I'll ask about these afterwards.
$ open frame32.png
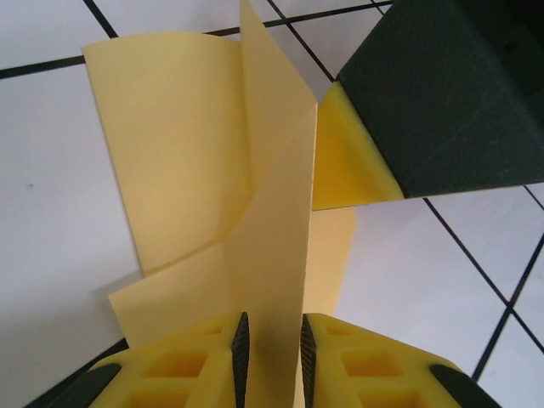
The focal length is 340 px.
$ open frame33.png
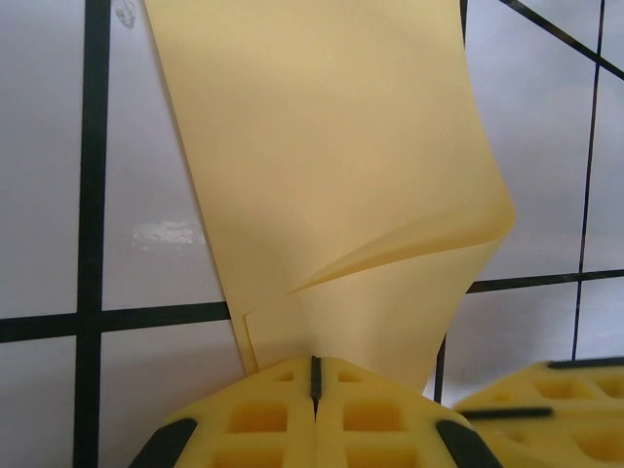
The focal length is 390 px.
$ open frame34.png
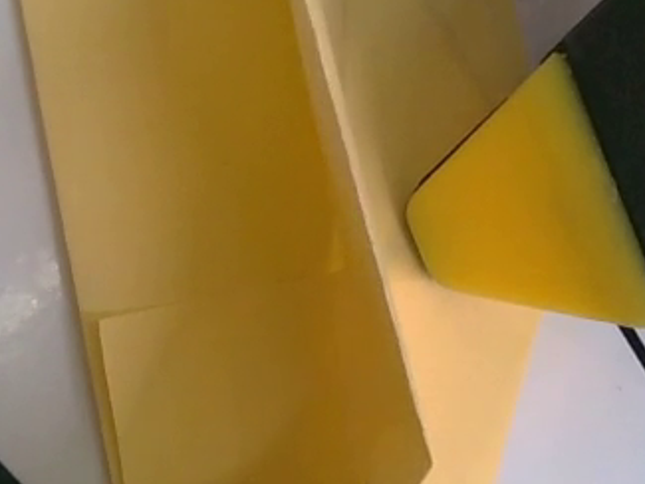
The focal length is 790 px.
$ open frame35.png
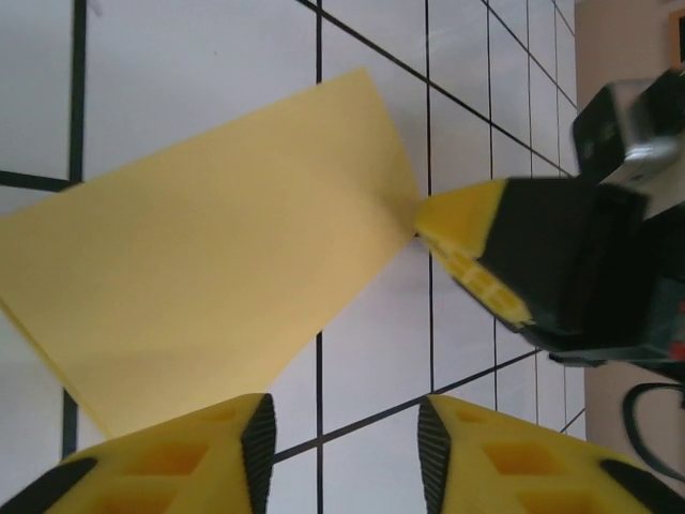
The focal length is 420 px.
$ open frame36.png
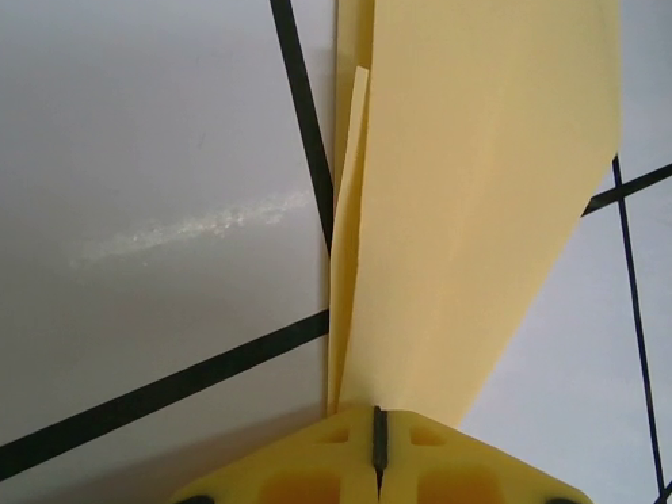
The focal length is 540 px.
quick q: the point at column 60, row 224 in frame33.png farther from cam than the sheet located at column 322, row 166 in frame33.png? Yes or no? No
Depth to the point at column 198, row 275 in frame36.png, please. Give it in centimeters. 8.0
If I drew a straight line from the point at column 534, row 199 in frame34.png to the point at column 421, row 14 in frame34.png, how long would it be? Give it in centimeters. 5.0
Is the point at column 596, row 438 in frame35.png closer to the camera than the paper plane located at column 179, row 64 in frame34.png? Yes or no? No
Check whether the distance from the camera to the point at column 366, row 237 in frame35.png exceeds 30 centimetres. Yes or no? No
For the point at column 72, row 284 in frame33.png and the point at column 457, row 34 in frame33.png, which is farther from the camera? point at column 457, row 34 in frame33.png
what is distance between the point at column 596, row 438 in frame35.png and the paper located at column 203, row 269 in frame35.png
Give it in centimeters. 65.6
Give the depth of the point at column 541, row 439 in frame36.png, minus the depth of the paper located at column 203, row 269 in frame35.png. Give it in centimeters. -2.3
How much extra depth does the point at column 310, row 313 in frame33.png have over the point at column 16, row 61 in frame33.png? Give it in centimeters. 3.3
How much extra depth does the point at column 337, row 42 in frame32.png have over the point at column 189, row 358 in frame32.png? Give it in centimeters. 13.7
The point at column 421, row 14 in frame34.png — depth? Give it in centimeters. 13.4
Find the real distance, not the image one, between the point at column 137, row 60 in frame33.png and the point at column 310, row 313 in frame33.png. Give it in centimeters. 6.5
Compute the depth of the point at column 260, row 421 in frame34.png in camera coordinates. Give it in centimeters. 10.1
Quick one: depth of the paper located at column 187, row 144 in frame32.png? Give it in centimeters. 13.4
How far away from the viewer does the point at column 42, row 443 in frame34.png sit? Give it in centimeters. 8.6
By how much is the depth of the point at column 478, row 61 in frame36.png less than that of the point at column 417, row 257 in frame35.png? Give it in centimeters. 14.8
